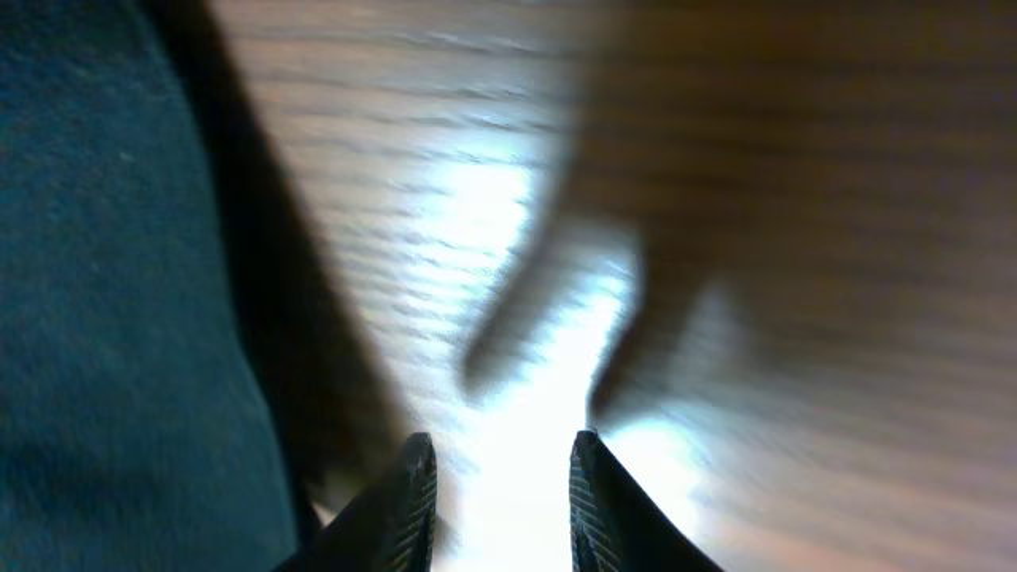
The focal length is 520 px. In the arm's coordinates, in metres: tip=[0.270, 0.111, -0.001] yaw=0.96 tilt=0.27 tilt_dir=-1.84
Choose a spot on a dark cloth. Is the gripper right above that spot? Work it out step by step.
Dark cloth: pixel (143, 471)
Spot straight below the gripper: (520, 420)
Error right in the picture ≈ -0.103 m
Error up in the picture ≈ -0.036 m
Picture right, in the arm's axes = (cos(yaw), sin(yaw)) = (cos(0.96), sin(0.96)) = (0.574, 0.819)
Picture up, in the arm's axes = (-sin(yaw), cos(yaw)) = (-0.819, 0.574)
Move = error right * picture right + error up * picture up = -0.103 * (0.574, 0.819) + (-0.036) * (-0.819, 0.574) = (-0.030, -0.105) m
Target = tip + move = (0.270, 0.111) + (-0.030, -0.105) = (0.240, 0.006) m
Length of the move = sqrt((-0.030)^2 + (-0.105)^2) = 0.109 m
Lined up (within 0.02 m)? 0.109 >= 0.02, so no
